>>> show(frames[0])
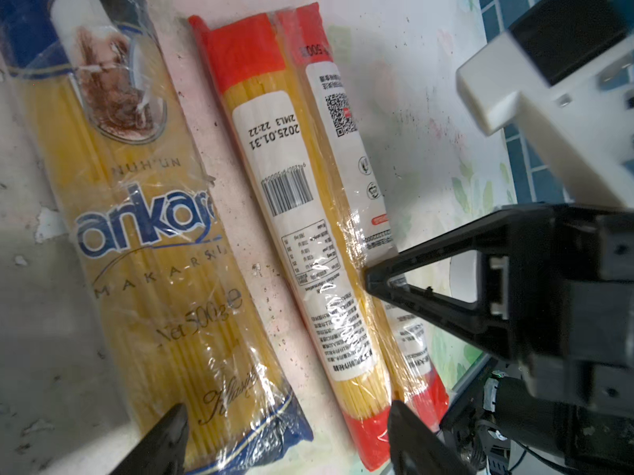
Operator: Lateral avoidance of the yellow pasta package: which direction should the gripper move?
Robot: right
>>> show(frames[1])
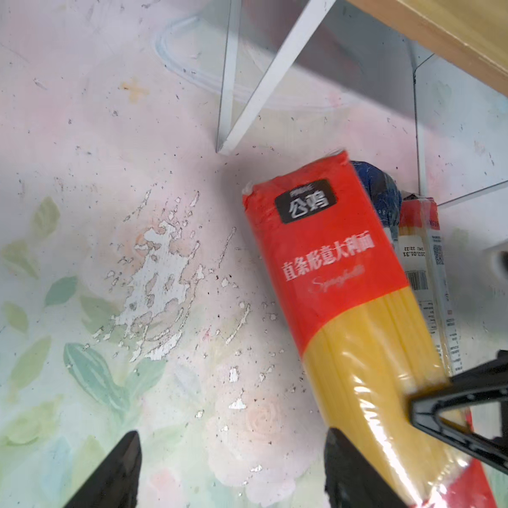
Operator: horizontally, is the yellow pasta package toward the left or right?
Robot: right
